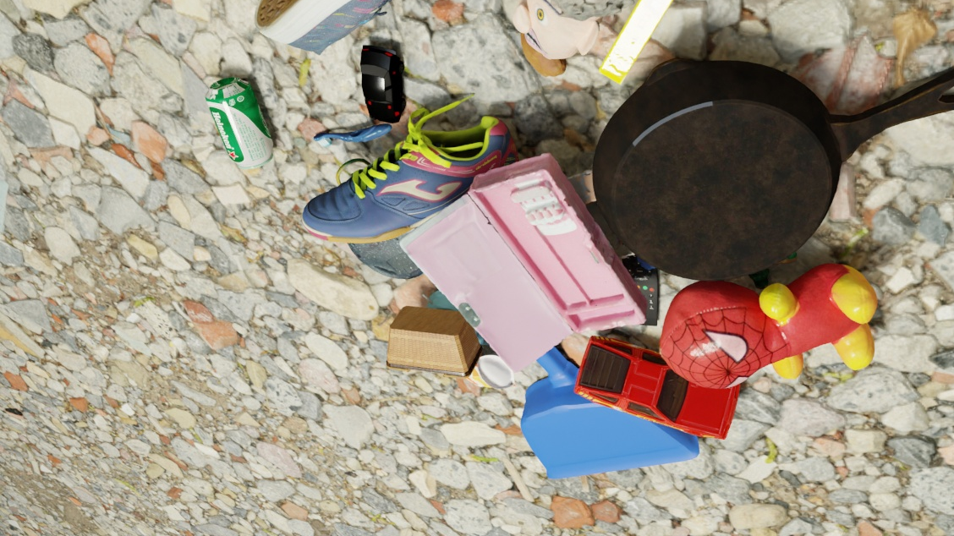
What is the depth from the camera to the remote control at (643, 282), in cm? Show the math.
Edge pixels: (631, 254), (656, 324)
Physical span across the view ≈ 8.6 cm
Span in pixels = √((656 − 631)² + (324 − 254)²) = 74 px
Focal length ≈ 780 px
Depth = focal length × physical span / span in pixels = 780 × 8.6 / 74 = 90.6 cm
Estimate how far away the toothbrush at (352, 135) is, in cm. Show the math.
Edge pixels: (313, 140), (392, 128)
Physical span across the view ≈ 8.9 cm
Span in pixels = √((392 − 313)² + (140 − 128)²) = 80 px
Depth = focal length × physical span / span in pixels = 780 × 8.9 / 80 = 86.8 cm
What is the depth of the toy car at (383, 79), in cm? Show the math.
Edge pixels: (380, 46), (384, 122)
Physical span across the view ≈ 8.2 cm
Span in pixels = √((384 − 380)² + (122 − 46)²) = 76 px
Depth = focal length × physical span / span in pixels = 780 × 8.2 / 76 = 84.2 cm
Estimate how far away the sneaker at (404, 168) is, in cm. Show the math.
Edge pixels: (315, 235), (494, 116)
Physical span across the view ≈ 22.7 cm
Span in pixels = √((494 − 315)² + (235 − 116)²) = 215 px
Depth = focal length × physical span / span in pixels = 780 × 22.7 / 215 = 82.4 cm
